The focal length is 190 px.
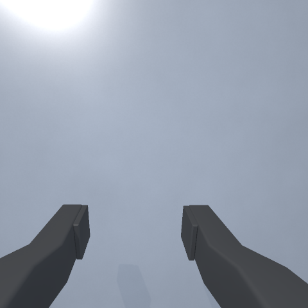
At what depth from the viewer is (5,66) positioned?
0.103 m

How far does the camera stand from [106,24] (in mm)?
110

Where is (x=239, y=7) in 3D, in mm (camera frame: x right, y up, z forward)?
(53, 92, 122)

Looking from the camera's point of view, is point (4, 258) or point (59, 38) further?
point (59, 38)

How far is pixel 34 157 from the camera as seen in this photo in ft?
0.366

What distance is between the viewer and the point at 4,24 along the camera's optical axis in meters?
0.101

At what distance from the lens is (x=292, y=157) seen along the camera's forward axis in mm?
139

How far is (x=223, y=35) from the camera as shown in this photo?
0.123m

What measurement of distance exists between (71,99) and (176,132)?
0.070 meters

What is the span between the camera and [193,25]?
11.9cm

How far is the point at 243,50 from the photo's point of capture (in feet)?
0.412

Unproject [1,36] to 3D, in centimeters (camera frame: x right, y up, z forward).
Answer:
(-9.2, 7.1, 10.1)

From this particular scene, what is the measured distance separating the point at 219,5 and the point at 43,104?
126 mm

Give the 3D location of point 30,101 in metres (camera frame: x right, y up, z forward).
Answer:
(-0.077, 0.033, 0.108)

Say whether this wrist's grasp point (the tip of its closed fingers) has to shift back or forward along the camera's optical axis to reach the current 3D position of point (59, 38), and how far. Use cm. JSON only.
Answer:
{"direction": "forward", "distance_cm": 2.0}

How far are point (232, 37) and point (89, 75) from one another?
94 mm

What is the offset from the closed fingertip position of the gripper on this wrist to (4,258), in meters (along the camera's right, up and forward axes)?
(-0.035, 0.001, -0.037)

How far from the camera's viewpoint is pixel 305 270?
0.495 feet

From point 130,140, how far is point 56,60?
6.7cm

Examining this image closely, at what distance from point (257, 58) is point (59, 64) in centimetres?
12.6

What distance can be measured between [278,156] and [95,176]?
12.6cm
